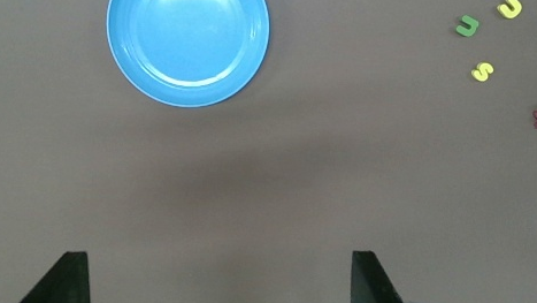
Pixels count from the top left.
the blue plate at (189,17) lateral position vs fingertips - 2.6 in left
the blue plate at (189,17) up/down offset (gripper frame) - 4.7 in up
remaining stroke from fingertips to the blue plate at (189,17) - 16.0 in
